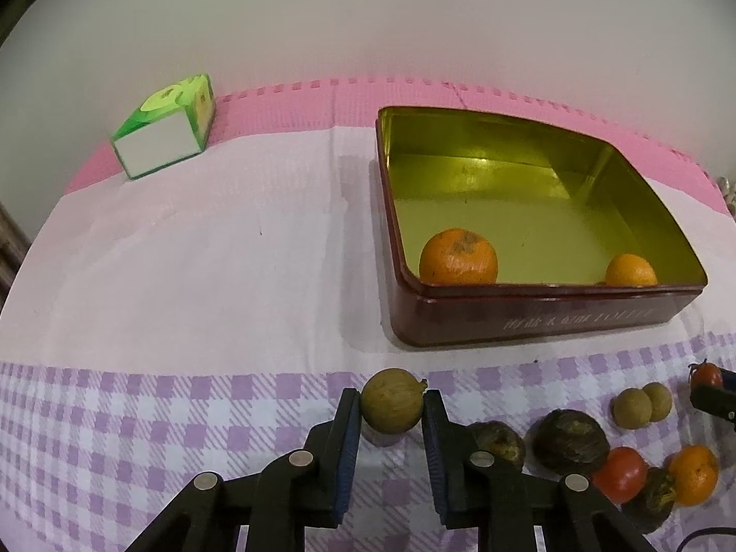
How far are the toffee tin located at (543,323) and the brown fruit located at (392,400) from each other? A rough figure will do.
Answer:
Roughly 0.09 metres in a straight line.
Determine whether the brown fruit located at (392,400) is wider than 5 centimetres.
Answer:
no
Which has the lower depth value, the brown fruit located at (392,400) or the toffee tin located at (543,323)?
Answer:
Closer: the brown fruit
